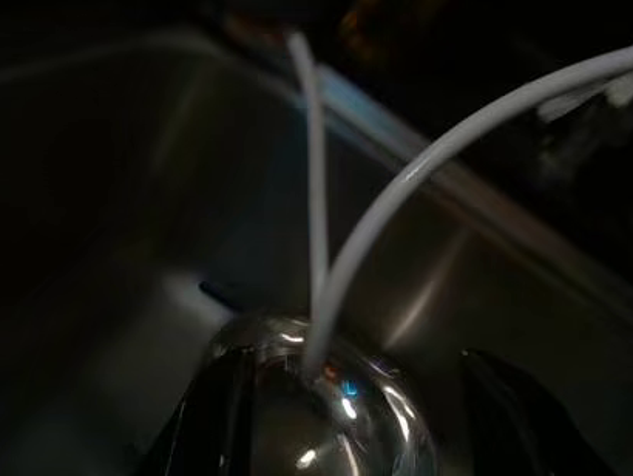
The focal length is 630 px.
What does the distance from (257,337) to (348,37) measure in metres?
0.215

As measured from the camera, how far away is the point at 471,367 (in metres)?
0.103

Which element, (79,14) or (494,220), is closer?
(79,14)

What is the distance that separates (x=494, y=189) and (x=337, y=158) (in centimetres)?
10.8

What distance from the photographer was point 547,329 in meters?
0.421

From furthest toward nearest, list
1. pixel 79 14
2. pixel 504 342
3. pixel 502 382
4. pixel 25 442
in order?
pixel 504 342 > pixel 25 442 > pixel 79 14 > pixel 502 382

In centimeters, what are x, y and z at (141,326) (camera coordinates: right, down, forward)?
(-13.0, 6.6, 46.2)

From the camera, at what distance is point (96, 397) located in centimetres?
41.3

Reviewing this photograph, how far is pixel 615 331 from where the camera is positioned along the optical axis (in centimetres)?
40.9

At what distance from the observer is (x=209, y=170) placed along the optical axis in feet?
1.395

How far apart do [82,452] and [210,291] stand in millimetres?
152

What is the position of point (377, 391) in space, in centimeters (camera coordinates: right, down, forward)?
(4.2, 10.6, 42.9)

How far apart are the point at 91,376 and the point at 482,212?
0.285 metres

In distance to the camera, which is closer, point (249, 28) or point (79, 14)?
point (79, 14)

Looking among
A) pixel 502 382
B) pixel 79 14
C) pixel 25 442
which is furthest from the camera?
pixel 25 442

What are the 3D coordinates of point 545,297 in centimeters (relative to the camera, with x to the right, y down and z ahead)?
(15.2, 4.0, 41.5)

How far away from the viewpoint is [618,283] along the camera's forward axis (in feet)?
1.366

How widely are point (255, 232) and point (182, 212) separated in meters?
0.053

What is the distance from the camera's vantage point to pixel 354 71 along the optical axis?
429mm

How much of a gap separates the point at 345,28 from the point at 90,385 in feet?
0.977

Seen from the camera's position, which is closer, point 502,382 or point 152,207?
point 502,382

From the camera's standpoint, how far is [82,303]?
438 millimetres

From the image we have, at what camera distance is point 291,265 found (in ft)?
1.502
